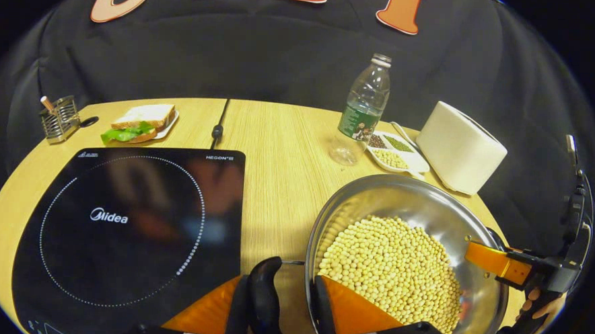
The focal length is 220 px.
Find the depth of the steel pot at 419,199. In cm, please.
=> 25.1 centimetres
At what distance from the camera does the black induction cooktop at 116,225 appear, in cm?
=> 13.7 centimetres
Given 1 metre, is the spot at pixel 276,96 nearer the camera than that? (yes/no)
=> yes
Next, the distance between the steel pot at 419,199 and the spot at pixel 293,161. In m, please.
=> 0.210 metres
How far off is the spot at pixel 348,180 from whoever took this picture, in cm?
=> 35.1 centimetres
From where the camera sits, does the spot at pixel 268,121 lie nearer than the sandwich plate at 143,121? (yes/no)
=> no
